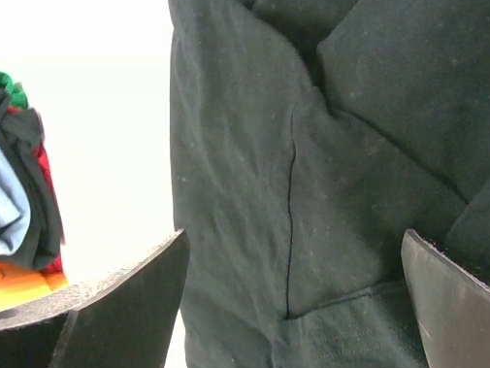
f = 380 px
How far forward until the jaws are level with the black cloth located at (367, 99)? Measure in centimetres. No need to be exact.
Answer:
4 centimetres
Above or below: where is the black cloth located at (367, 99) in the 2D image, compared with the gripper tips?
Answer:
above
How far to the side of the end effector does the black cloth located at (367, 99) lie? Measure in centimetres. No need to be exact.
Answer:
right by 3 centimetres
